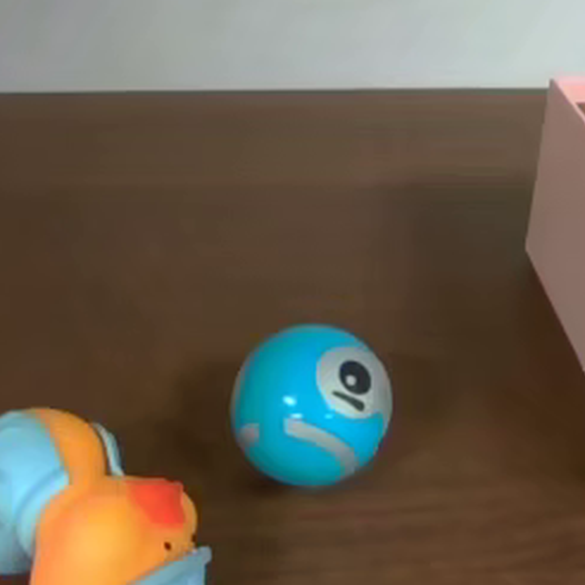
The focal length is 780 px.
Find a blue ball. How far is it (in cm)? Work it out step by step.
Position in the image: (315, 388)
Edges: (231, 406), (391, 406)
Span in the image = 391 - 231 = 160 px
True span ≈ 5.6 cm
Distance = focal length · true span / span in the image = 780 · 5.6 / 160 = 27.3 cm
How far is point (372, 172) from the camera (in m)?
0.51
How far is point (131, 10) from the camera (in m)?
0.58
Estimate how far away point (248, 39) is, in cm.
59.7
